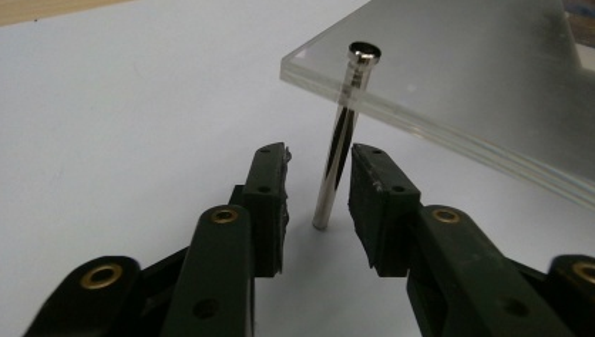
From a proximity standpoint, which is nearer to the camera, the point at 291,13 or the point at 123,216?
the point at 123,216

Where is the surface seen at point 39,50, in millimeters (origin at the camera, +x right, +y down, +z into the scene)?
(-151, -69, 179)

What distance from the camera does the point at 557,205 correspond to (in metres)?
0.133

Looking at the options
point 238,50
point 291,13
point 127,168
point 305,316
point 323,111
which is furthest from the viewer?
point 291,13

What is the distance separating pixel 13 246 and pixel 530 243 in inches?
7.73

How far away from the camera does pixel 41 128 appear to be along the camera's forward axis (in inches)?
5.71

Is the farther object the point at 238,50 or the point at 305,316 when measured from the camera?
the point at 238,50

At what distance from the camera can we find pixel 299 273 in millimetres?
111

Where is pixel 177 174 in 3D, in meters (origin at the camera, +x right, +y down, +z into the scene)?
(-0.052, 0.003, 0.134)

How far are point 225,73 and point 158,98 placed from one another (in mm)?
39

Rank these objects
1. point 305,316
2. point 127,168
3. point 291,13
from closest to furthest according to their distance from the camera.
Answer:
point 305,316 < point 127,168 < point 291,13

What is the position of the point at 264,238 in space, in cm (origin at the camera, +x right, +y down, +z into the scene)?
(-0.8, 1.7, 7.7)

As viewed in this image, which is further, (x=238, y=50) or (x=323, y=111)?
(x=238, y=50)

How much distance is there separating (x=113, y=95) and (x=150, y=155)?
49 millimetres

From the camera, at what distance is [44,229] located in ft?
0.381

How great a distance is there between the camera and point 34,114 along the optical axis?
15.0cm

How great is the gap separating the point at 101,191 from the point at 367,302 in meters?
0.114

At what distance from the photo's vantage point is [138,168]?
0.442 feet

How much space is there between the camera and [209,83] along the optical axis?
0.170 metres

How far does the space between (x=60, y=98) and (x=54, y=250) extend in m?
0.087

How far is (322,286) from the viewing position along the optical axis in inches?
4.27

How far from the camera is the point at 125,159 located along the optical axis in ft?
0.450
